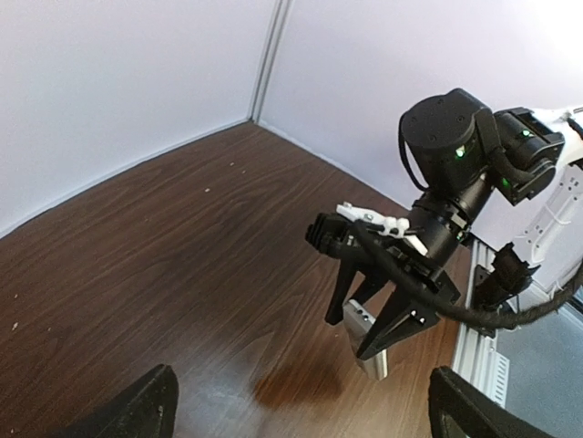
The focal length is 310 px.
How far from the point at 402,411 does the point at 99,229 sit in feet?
1.753

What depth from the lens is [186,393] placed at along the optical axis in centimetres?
30.5

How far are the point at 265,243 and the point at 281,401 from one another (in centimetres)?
26.2

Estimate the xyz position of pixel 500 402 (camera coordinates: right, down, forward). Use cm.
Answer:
(34.1, 29.5, 38.6)

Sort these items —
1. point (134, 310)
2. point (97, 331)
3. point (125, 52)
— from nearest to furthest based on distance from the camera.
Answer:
point (97, 331) → point (134, 310) → point (125, 52)

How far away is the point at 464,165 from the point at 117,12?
1.847ft

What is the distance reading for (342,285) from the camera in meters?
0.280

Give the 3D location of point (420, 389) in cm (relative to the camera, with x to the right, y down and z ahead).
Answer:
(17.8, 23.5, 38.5)

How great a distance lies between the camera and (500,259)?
0.488 meters

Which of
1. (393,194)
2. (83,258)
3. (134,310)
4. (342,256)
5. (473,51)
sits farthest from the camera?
(393,194)

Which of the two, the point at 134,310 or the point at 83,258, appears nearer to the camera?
the point at 134,310

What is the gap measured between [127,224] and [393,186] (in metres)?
0.624

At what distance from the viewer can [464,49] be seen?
53.1 centimetres

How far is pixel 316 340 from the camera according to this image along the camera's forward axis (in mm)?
406

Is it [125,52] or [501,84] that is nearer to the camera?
[125,52]

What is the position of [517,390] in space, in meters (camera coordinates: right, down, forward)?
(0.399, 0.295, 0.409)

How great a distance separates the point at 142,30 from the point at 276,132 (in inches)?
18.85

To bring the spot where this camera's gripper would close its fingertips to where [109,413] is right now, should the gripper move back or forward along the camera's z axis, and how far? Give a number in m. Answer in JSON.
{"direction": "back", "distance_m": 0.034}

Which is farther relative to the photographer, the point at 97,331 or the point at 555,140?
the point at 97,331

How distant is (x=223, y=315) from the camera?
0.397 metres

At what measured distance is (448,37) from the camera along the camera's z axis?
53.5 cm

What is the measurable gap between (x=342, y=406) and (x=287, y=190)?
1.427 feet

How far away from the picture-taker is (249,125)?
0.817 meters

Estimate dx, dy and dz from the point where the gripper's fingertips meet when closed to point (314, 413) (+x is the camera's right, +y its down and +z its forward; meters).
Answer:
(0.018, 0.174, 0.236)

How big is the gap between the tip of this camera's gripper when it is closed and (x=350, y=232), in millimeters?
119

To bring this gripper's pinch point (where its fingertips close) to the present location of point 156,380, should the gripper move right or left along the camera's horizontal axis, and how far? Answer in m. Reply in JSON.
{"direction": "left", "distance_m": 0.046}

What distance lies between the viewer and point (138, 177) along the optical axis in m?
0.544
